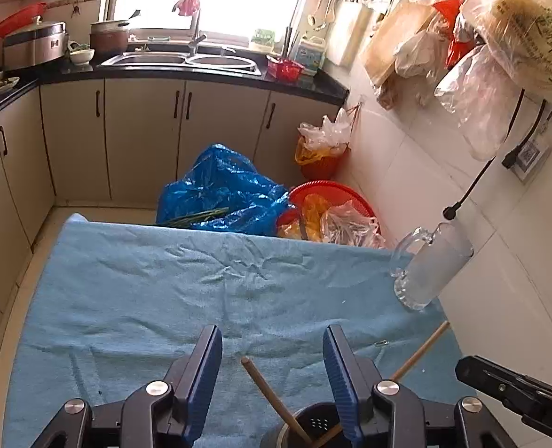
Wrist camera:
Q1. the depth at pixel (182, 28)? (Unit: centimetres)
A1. That's 139.0 cm.

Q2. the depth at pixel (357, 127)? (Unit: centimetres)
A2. That's 112.7 cm.

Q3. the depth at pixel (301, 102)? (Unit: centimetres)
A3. That's 122.9 cm.

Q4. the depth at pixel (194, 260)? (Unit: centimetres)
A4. That's 42.4 cm.

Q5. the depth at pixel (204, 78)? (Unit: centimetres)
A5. That's 109.3 cm.

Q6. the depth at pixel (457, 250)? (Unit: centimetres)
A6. That's 39.4 cm.

